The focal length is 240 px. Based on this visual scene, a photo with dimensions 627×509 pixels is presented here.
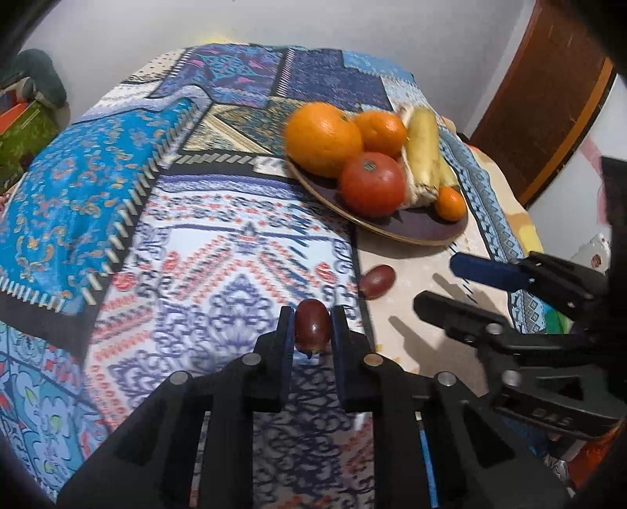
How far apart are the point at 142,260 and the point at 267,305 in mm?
94

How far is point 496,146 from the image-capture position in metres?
1.457

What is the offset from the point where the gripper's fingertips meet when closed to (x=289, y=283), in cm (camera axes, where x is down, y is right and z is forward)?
(-1.5, -1.5, 2.0)

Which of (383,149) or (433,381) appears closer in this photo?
(433,381)

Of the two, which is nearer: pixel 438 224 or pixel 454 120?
pixel 438 224

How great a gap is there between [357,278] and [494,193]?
29.2 centimetres

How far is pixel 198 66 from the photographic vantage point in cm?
25.9

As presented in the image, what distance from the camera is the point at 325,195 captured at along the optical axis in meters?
0.174

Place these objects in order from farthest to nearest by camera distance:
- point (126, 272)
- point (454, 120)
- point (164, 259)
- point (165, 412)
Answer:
point (454, 120) > point (164, 259) > point (126, 272) > point (165, 412)

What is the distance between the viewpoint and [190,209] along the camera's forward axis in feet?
0.536

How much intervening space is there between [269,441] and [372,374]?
0.072 metres

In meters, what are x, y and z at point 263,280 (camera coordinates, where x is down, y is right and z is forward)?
(0.017, -0.032, 0.148)

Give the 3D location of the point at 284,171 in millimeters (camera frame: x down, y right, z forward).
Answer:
(-72, -26, 204)

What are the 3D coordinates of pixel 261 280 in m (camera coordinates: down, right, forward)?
(0.018, -0.033, 0.147)

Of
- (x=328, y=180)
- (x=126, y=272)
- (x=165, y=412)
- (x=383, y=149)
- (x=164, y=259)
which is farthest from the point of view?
(x=328, y=180)

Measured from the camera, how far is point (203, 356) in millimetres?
116

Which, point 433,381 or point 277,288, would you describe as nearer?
point 433,381

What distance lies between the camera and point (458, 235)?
0.598 ft

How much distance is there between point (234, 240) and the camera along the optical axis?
15.9cm

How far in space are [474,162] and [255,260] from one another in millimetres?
378

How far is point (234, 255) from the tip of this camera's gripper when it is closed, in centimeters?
6.5

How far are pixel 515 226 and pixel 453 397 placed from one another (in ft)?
1.106

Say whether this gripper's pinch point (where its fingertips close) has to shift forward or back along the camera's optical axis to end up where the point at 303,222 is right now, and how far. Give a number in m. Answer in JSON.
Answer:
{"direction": "forward", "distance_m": 0.049}

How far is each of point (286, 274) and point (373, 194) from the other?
0.254ft

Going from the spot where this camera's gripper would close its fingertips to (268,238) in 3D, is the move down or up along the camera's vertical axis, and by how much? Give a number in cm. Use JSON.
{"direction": "up", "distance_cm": 4.5}

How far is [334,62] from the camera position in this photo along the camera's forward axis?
412 millimetres

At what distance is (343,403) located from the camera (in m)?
0.067
